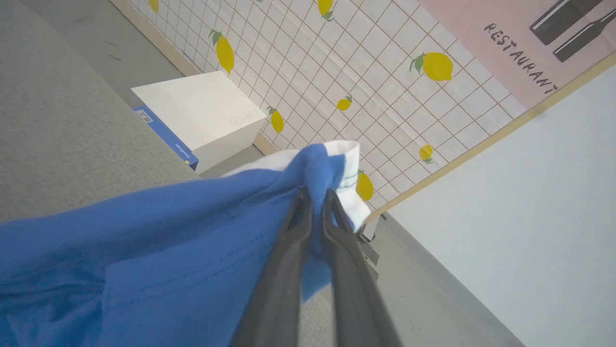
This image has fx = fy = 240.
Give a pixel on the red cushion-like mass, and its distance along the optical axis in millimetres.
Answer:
The camera can't see the red cushion-like mass from here.
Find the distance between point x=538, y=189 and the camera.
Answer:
roughly 638 mm
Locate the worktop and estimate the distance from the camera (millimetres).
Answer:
x=57, y=135, 234 mm
